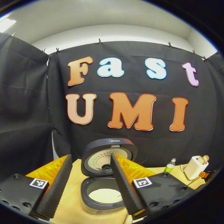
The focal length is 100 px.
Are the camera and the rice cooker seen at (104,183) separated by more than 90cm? Nope
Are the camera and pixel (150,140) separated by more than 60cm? Yep
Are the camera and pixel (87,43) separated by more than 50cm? Yep
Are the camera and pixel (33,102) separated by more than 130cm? Nope
